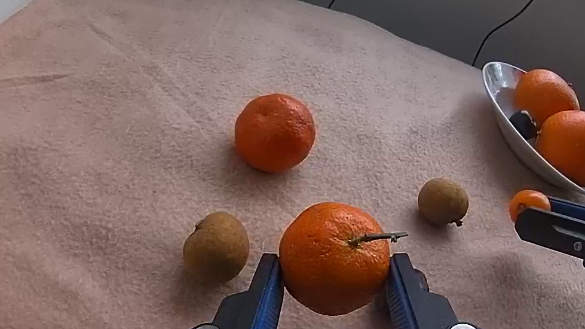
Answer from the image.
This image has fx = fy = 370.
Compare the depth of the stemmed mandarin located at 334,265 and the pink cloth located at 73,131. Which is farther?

The pink cloth.

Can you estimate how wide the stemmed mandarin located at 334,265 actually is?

About 35 mm.

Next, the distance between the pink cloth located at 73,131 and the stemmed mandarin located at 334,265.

About 157 mm.

